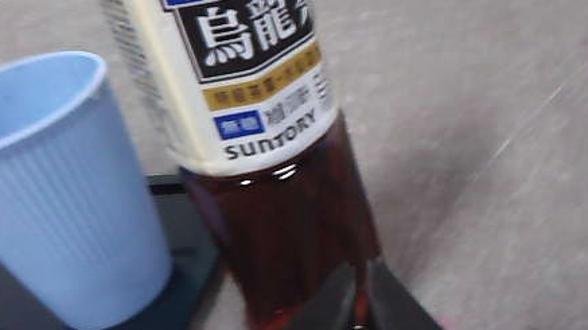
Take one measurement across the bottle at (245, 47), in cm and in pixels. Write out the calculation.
Actual size ~ 6.3 cm
Endpoints: (143, 94), (313, 16)
Apparent size = sqrt((313 - 143)**2 + (94 - 16)**2) = 187 px
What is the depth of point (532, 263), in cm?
26.9
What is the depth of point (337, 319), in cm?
9.6
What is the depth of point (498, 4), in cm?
49.2
